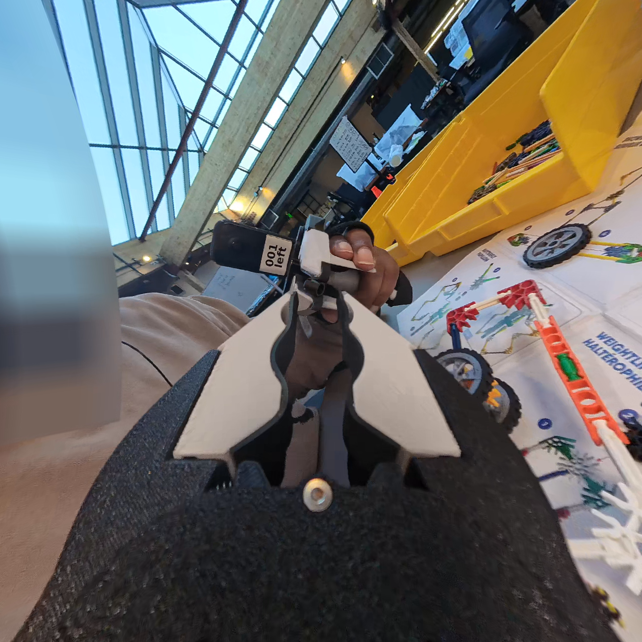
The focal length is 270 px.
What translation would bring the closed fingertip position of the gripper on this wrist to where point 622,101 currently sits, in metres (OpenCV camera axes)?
(0.297, -0.202, 0.113)

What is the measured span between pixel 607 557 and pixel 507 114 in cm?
57.8

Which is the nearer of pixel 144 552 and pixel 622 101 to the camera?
pixel 144 552

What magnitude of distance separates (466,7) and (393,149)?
2987 millimetres

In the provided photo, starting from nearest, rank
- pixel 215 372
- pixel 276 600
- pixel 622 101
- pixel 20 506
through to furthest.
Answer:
pixel 276 600 < pixel 215 372 < pixel 20 506 < pixel 622 101

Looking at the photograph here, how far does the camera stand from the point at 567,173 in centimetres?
22.6

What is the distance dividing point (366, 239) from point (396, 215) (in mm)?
233

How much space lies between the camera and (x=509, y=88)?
41.3cm

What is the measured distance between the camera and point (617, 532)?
0.09 m

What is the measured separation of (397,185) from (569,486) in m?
0.70

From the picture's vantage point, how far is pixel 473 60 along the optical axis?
10.336 feet

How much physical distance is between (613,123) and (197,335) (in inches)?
20.22

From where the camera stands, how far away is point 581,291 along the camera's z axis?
184 mm

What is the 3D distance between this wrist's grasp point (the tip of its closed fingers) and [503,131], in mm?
530

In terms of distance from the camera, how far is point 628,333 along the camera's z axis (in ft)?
0.48

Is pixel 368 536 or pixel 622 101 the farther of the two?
pixel 622 101

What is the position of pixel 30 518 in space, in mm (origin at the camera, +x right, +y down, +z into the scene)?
(-189, 129, 175)

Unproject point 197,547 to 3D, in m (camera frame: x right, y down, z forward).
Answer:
(-0.021, 0.038, 0.045)

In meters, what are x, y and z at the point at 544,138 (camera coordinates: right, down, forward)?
(0.288, -0.235, 0.348)

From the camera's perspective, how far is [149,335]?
328 millimetres

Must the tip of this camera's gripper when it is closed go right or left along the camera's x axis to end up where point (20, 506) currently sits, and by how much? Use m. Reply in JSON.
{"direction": "left", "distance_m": 0.198}

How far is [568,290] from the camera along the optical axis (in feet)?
0.63

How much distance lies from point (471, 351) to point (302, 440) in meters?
0.23

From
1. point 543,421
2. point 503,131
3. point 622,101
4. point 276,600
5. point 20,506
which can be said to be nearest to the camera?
point 276,600

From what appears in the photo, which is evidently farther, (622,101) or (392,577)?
(622,101)

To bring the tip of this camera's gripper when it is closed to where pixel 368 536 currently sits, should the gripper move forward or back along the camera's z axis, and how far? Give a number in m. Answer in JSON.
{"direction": "back", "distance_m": 0.107}

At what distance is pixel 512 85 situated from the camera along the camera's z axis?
0.41m
